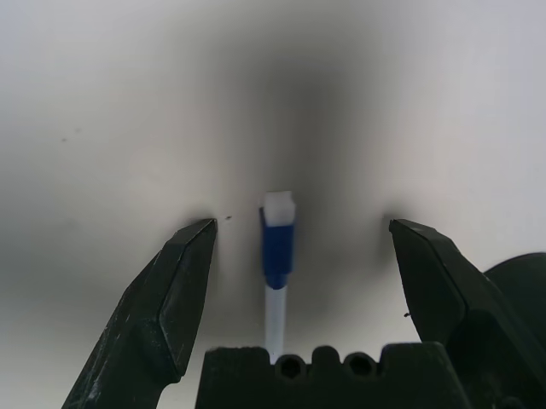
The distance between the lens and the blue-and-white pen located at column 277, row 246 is 0.134 m.
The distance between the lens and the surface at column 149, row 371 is 0.077 m.
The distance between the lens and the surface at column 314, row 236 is 0.142 m.
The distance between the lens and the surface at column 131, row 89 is 0.099 m.
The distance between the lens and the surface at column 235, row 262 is 0.144 m.
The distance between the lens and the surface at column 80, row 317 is 0.150 m.
